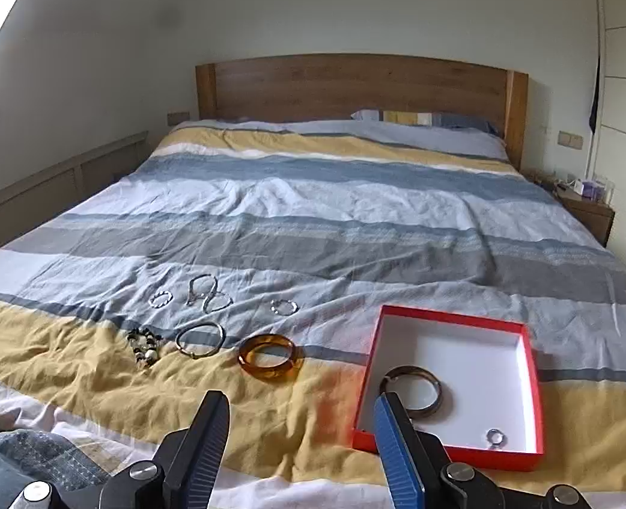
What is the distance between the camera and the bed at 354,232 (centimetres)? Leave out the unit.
79.5
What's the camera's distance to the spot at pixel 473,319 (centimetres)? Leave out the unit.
45.9
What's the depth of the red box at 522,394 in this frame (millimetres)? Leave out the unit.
380
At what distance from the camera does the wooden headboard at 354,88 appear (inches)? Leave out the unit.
72.7
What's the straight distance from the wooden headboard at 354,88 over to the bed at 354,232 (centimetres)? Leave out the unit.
136.0
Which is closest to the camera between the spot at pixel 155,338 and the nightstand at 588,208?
spot at pixel 155,338
